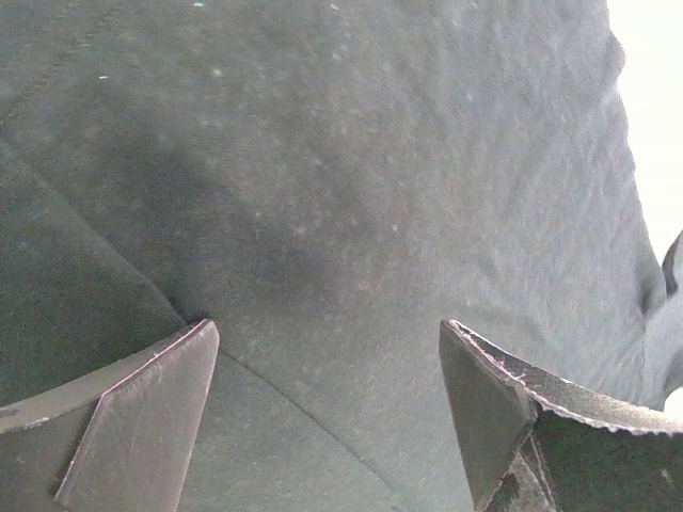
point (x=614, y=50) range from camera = 22.0 cm
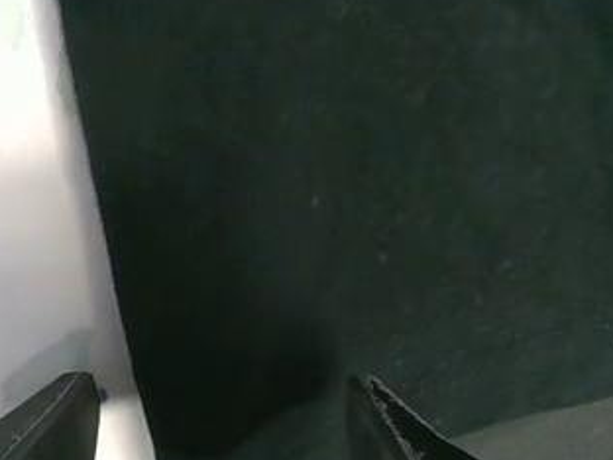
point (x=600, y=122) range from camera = 17.3 cm
